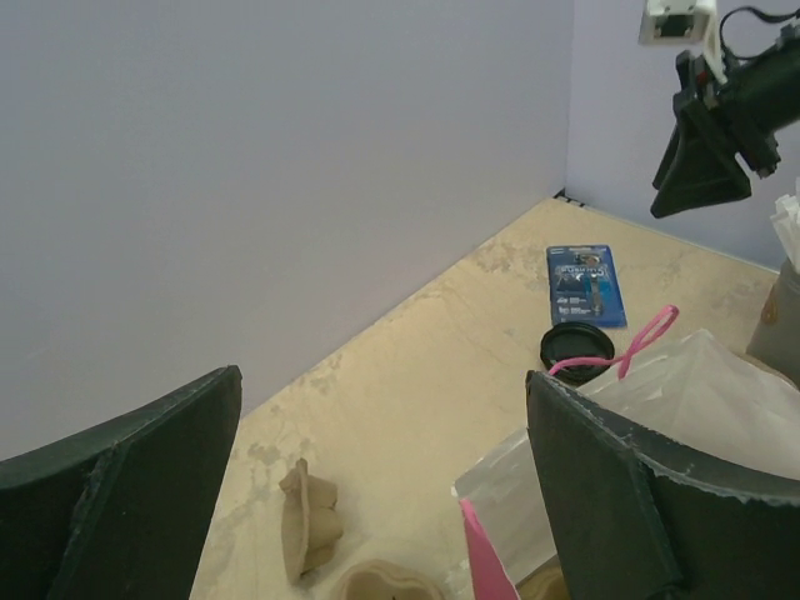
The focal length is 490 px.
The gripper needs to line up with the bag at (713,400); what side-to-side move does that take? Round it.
Should be 23 cm to the right.
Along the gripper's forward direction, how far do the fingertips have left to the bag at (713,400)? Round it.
9 cm ahead.
